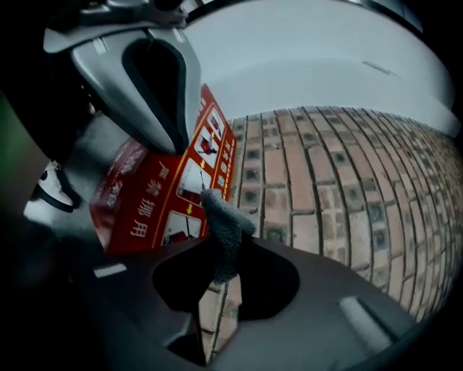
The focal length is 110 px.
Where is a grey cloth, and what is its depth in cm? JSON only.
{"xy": [225, 231], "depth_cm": 8.8}
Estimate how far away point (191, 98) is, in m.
0.07
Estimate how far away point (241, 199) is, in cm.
26.1
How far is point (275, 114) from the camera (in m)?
0.38
